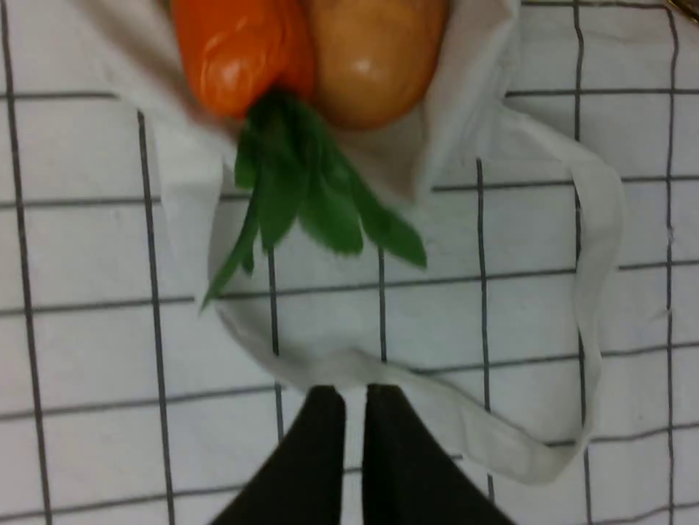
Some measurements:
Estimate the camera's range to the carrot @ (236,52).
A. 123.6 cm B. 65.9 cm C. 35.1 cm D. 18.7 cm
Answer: D
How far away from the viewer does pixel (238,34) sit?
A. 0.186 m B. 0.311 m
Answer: A
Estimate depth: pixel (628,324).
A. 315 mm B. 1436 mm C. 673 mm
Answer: A
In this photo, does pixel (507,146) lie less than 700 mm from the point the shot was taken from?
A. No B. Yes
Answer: B
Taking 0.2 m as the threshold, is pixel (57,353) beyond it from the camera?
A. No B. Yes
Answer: B
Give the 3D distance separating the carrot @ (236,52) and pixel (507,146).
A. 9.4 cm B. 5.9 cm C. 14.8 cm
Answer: C
